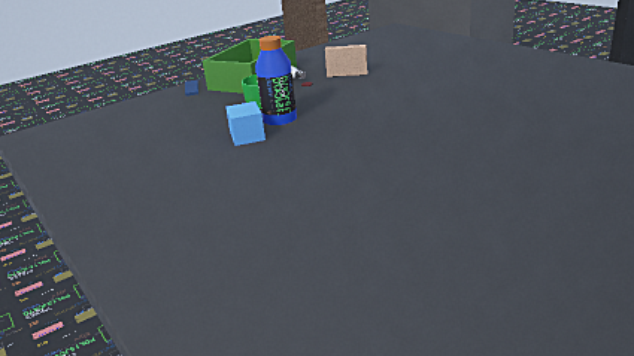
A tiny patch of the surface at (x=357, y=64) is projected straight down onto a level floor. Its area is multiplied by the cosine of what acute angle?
90°

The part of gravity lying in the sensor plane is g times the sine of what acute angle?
63°

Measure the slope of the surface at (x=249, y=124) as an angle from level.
89°

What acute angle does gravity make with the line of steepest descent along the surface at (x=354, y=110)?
90°

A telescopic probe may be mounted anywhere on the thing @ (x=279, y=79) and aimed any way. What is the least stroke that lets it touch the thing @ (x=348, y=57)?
17 centimeters

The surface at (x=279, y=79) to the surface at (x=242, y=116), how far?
8 centimeters

